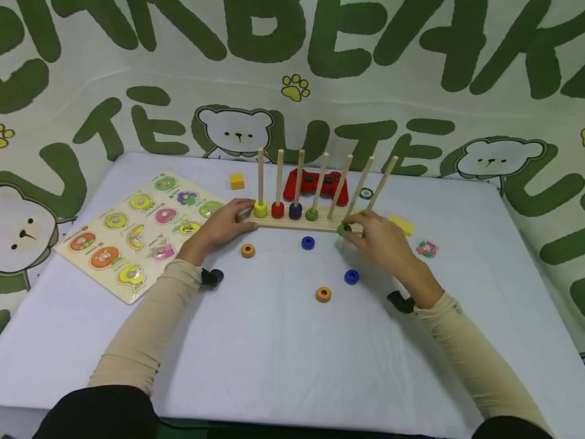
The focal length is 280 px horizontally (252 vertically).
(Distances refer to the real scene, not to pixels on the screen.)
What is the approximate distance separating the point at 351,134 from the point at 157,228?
482 millimetres

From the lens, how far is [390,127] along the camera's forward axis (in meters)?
0.631

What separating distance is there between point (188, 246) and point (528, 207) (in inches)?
30.23

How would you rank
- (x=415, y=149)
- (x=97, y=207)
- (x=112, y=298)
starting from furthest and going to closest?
(x=415, y=149) → (x=97, y=207) → (x=112, y=298)

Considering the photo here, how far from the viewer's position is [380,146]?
67.9 centimetres

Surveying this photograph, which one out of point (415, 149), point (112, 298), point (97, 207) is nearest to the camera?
point (112, 298)

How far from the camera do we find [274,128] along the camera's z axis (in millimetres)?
657

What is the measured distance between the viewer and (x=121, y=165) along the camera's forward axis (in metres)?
0.698

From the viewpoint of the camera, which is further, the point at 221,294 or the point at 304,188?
the point at 304,188

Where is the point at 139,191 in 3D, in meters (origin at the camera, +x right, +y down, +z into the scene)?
(-0.355, -0.073, 0.654)

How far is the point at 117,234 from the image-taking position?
1.901ft

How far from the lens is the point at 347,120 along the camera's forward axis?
1.979 ft

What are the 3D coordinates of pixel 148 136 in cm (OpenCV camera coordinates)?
(-35.6, -22.9, 69.6)

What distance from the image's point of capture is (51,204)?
0.563 meters

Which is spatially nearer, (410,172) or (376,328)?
(376,328)

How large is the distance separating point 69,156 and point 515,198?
1028 millimetres

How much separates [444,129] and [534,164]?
9.57 inches

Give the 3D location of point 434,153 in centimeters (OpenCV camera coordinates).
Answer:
(34.6, -17.9, 68.8)

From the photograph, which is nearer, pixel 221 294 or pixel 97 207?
pixel 221 294

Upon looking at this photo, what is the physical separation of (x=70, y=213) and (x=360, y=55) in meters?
0.683

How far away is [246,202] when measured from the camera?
615mm

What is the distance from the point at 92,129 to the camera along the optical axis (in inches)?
23.03

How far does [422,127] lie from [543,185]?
305 millimetres
